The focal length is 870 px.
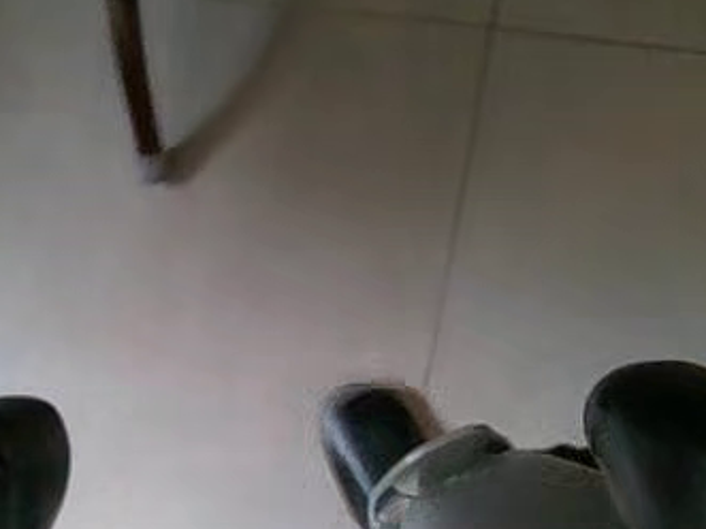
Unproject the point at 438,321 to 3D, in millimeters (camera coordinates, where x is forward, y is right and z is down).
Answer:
(676, 65, 44)

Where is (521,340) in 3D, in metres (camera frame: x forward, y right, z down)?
(0.672, 0.127, 0.058)

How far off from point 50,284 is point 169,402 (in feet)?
0.46

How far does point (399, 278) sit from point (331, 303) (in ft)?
0.18

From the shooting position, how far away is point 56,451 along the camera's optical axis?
0.10 metres

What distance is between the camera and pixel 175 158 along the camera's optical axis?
69.2cm

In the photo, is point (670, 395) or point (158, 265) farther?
point (158, 265)

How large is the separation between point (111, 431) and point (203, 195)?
8.10 inches

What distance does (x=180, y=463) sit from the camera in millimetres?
683

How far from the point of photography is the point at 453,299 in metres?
0.68

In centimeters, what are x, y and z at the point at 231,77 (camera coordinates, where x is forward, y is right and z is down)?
(69.1, -9.6, -14.5)

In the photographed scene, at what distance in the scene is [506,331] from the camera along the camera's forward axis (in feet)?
2.21

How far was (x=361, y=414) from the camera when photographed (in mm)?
648

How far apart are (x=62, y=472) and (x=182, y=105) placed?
2.042 feet

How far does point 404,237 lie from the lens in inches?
26.74

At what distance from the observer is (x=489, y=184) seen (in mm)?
677

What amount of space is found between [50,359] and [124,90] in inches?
9.02

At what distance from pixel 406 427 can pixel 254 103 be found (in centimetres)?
27.6

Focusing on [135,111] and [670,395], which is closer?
[670,395]

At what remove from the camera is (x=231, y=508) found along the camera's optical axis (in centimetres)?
68.0
